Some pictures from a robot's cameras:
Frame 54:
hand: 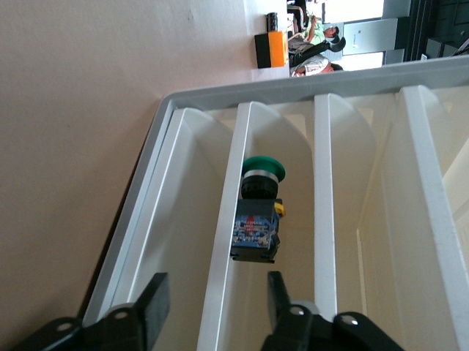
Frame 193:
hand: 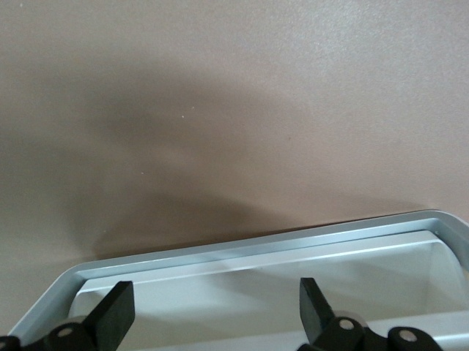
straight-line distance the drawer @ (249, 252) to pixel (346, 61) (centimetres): 13.4
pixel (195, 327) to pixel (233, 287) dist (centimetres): 4.8
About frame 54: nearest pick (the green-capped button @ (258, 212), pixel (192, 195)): green-capped button @ (258, 212)
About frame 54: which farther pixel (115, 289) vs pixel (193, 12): pixel (193, 12)
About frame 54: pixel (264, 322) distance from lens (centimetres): 36.8
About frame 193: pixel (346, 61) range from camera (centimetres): 16.0
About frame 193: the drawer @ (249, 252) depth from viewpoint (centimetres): 19.5
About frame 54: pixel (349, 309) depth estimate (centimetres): 42.7
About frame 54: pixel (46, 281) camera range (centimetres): 16.1
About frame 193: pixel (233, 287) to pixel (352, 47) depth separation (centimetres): 3.6
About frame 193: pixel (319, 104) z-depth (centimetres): 17.0
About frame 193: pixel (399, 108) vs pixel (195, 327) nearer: pixel (399, 108)
